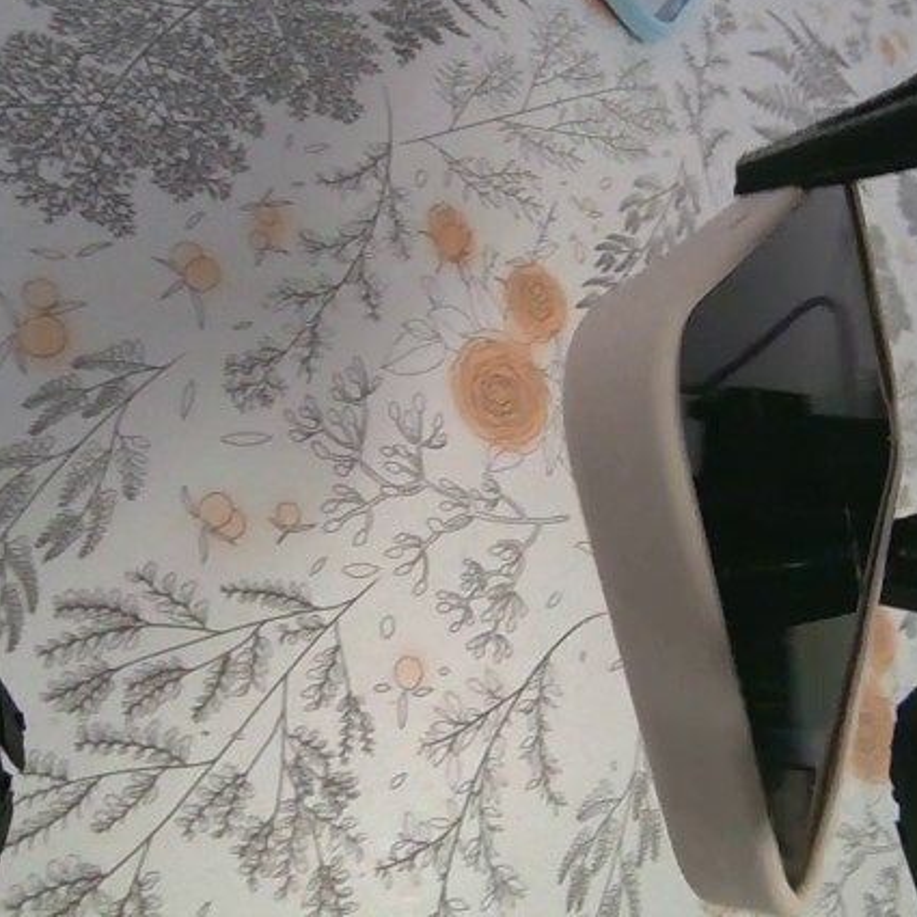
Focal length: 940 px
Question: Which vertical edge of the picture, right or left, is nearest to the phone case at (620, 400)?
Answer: right

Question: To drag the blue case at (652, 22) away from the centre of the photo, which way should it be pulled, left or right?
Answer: right

